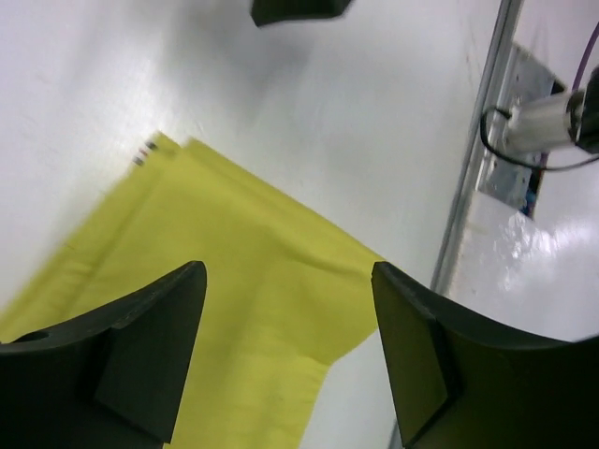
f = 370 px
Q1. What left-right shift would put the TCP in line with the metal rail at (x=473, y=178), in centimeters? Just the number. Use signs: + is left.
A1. -21.9

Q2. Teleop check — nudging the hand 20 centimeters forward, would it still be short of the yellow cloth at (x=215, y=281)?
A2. no

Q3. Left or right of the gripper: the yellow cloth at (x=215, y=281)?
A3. left

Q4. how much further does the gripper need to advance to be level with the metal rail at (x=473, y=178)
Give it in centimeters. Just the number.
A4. 25.4

